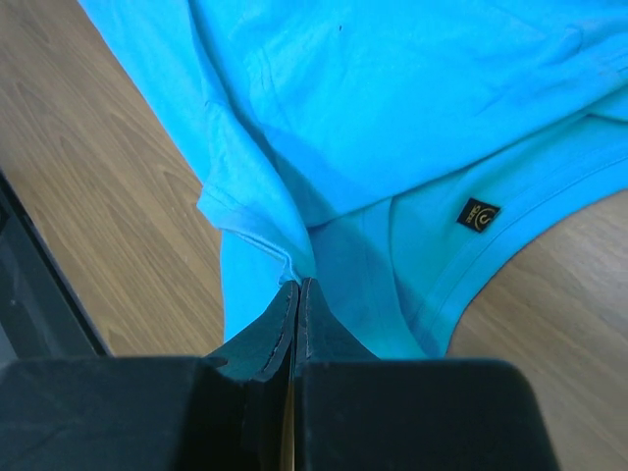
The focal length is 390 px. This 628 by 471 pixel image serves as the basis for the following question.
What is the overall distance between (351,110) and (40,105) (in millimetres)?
399

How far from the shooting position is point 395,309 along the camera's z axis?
23.2 cm

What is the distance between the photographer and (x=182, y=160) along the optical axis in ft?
1.081

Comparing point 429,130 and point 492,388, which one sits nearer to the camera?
point 492,388

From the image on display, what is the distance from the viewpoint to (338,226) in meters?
0.249

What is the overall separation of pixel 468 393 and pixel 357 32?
0.827 feet

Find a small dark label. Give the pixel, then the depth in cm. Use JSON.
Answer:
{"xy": [478, 212], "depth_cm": 20.8}

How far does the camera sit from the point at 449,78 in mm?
213

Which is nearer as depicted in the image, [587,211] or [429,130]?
[587,211]

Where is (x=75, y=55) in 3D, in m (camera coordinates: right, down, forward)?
(-0.254, -0.193, 0.404)

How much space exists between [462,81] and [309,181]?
107mm

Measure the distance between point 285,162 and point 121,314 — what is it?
238 mm

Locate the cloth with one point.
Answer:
(256,231)

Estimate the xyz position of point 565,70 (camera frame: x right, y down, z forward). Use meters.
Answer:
(0.117, -0.079, 0.179)

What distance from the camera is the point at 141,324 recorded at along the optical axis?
0.360m

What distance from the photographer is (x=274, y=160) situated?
0.270m

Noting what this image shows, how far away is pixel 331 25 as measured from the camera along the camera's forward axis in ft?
0.815

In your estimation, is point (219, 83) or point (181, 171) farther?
point (181, 171)

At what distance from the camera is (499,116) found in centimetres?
19.9
